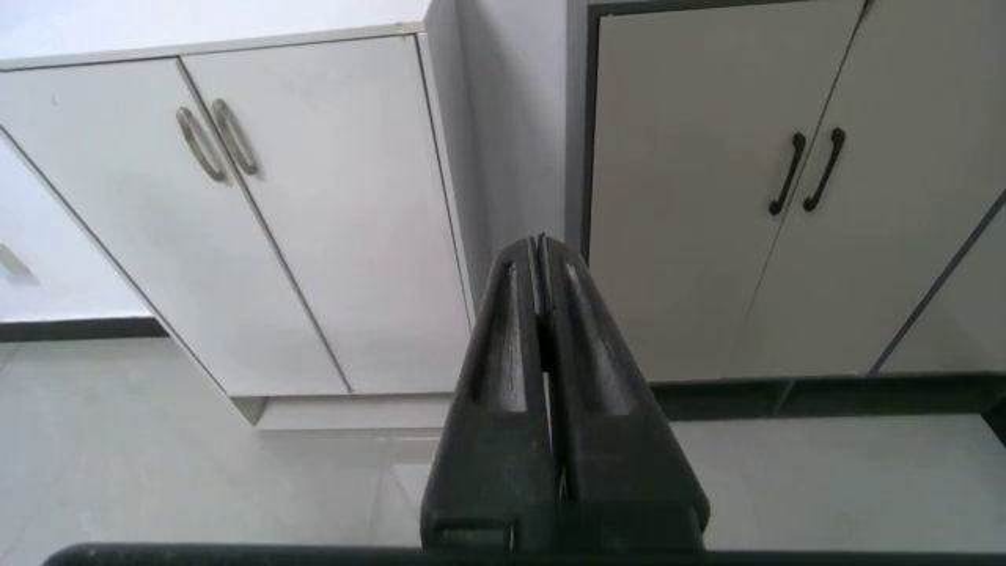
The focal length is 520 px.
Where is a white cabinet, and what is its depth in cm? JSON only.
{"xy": [236, 205], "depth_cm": 70.2}
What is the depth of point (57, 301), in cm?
132.5
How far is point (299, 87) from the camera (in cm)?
58.3
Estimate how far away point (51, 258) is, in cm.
121.2
